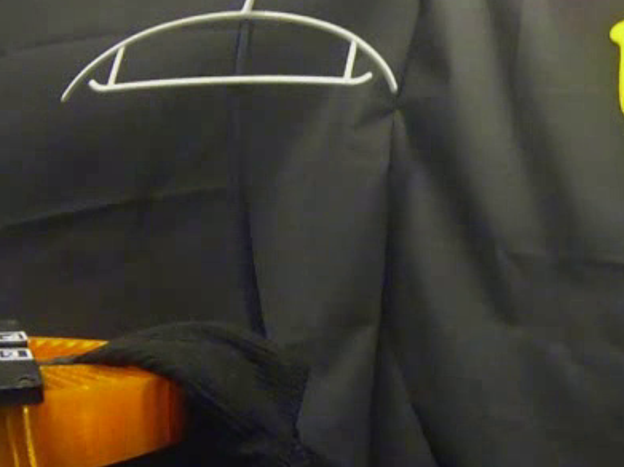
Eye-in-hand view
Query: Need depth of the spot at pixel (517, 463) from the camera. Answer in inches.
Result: 34.9
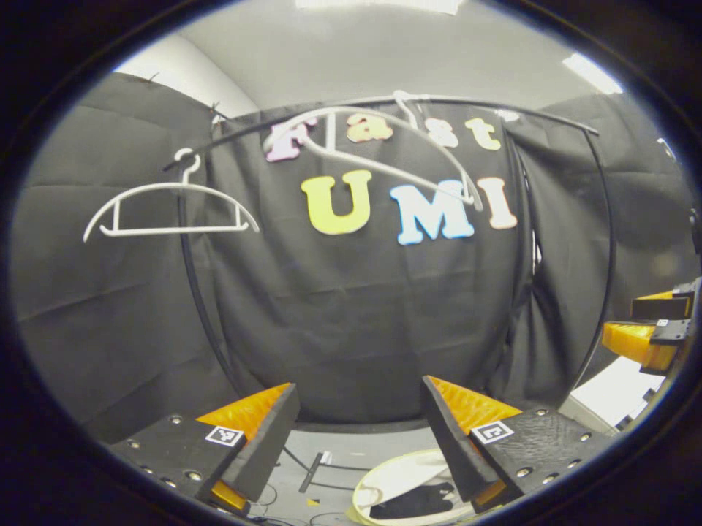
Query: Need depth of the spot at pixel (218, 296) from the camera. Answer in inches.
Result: 37.0
